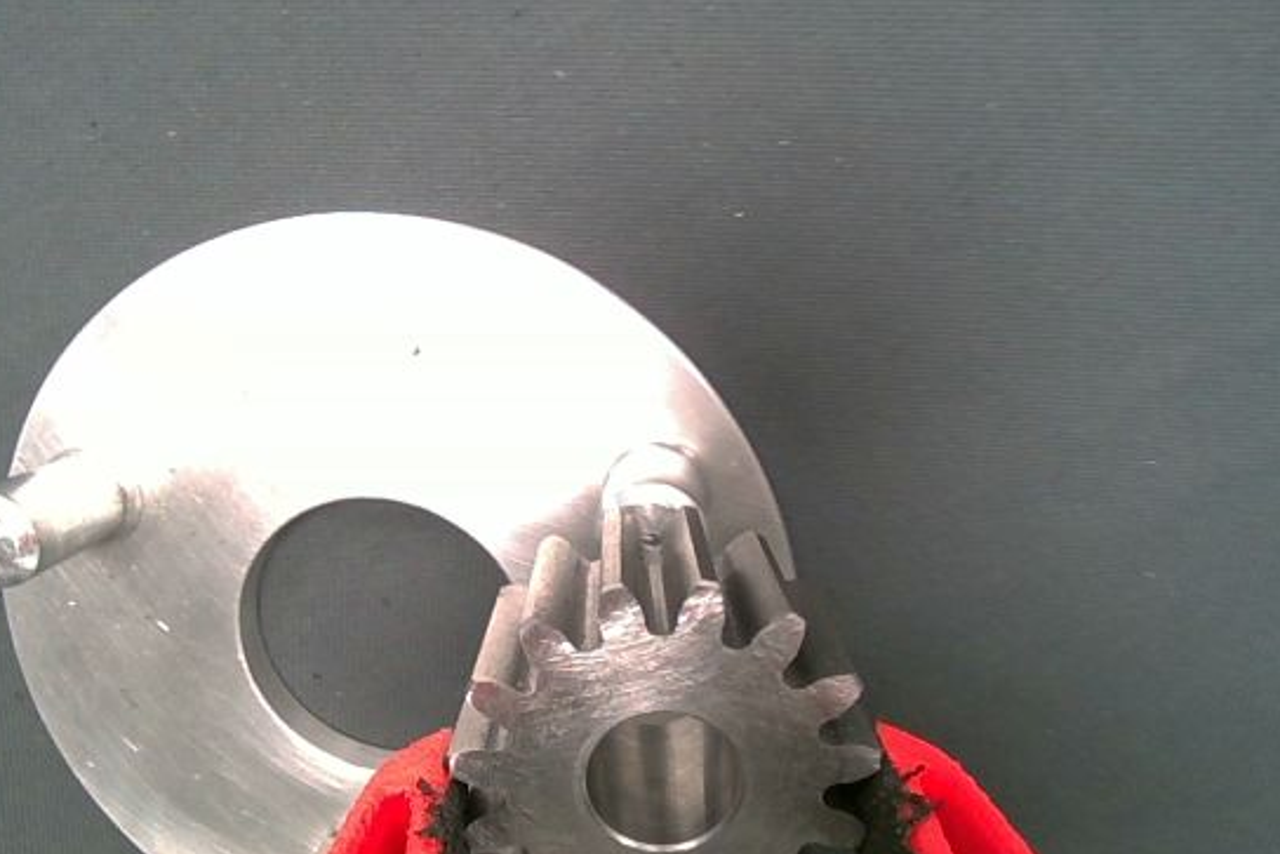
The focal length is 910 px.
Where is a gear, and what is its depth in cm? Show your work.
Pixel: (648, 746)
Edges: (487, 853), (803, 635)
Span in the image = √((803 - 487)² + (853 - 635)²) = 384 px
Physical span ≈ 3.7 cm
Depth = focal length · physical span / span in the image = 910 · 3.7 / 384 = 8.8 cm
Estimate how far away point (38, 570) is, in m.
0.125
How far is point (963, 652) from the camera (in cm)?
14.8
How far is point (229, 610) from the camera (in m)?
0.149
